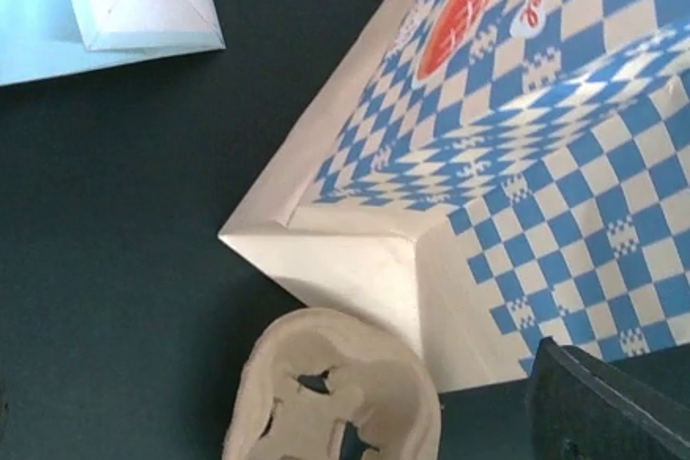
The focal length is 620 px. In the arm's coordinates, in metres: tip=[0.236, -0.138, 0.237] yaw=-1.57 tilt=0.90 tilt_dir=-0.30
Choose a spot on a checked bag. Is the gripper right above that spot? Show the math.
Checked bag: pixel (608, 95)
Spot straight below the gripper: (103, 404)
Offset right in the picture ≈ 0.117 m
Offset up in the picture ≈ 0.084 m
Picture right, in the arm's axes = (cos(yaw), sin(yaw)) = (cos(-1.57), sin(-1.57)) = (0.001, -1.000)
Picture up, in the arm's axes = (-sin(yaw), cos(yaw)) = (1.000, 0.001)
Move = offset right × picture right + offset up × picture up = 0.117 × (0.001, -1.000) + 0.084 × (1.000, 0.001) = (0.084, -0.117) m
Goal = tip + move = (0.236, -0.138) + (0.084, -0.117) = (0.320, -0.255) m
Length of the move = √(0.084² + (-0.117)²) = 0.144 m
Lined up (within 0.02 m)? 0.144 ≥ 0.02, so no
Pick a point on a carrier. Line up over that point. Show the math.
Carrier: pixel (333, 443)
Spot straight below the gripper: (103, 404)
Offset right in the picture ≈ 0.119 m
Offset up in the picture ≈ -0.017 m
Picture right, in the arm's axes = (cos(yaw), sin(yaw)) = (cos(-1.57), sin(-1.57)) = (0.001, -1.000)
Picture up, in the arm's axes = (-sin(yaw), cos(yaw)) = (1.000, 0.001)
Move = offset right × picture right + offset up × picture up = 0.119 × (0.001, -1.000) + (-0.017) × (1.000, 0.001) = (-0.017, -0.119) m
Goal = tip + move = (0.236, -0.138) + (-0.017, -0.119) = (0.219, -0.257) m
Length of the move = √((-0.017)² + (-0.119)²) = 0.120 m
Lined up to begin with (within 0.02 m)? 0.120 ≥ 0.02, so no
